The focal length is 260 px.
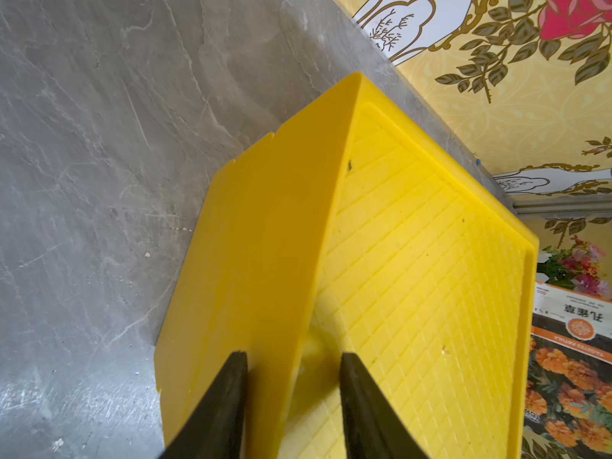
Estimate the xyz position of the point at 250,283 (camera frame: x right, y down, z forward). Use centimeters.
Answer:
(-2.7, 2.4, 12.2)

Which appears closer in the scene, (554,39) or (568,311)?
(554,39)

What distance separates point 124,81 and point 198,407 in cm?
28.5

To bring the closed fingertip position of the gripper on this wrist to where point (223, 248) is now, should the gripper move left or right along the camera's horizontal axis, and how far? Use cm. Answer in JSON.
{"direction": "left", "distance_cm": 4.9}

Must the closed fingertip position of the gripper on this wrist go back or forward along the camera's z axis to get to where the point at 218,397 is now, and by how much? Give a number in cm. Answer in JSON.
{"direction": "back", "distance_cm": 2.4}

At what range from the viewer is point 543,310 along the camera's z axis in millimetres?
540

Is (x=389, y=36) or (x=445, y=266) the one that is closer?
(x=445, y=266)

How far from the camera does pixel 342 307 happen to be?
9.7cm

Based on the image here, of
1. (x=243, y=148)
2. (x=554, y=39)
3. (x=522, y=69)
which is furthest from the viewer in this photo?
(x=522, y=69)

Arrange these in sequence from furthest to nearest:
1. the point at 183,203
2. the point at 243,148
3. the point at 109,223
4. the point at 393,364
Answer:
the point at 243,148 → the point at 183,203 → the point at 109,223 → the point at 393,364

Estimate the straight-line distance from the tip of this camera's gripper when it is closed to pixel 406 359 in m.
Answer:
0.055

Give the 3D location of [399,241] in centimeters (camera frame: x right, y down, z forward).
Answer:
(4.2, 0.5, 12.0)

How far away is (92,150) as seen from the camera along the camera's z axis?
22.0 cm

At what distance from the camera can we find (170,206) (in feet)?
0.846

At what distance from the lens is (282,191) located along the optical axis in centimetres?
12.7

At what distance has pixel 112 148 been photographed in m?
0.228

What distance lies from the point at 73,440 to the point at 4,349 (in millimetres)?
95

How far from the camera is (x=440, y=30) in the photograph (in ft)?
1.366

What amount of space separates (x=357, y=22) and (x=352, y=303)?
0.485m

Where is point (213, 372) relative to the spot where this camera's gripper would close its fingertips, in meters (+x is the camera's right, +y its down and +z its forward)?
(-0.037, 0.015, 0.023)

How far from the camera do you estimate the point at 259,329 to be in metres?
0.099

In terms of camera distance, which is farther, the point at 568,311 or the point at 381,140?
the point at 568,311

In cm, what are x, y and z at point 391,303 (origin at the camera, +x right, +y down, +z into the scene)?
(3.7, 3.0, 11.5)

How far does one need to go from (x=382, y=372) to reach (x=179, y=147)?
265 mm

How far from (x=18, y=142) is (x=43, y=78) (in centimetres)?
5.5

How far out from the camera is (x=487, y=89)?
0.493 m

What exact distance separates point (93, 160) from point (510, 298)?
35.1 centimetres
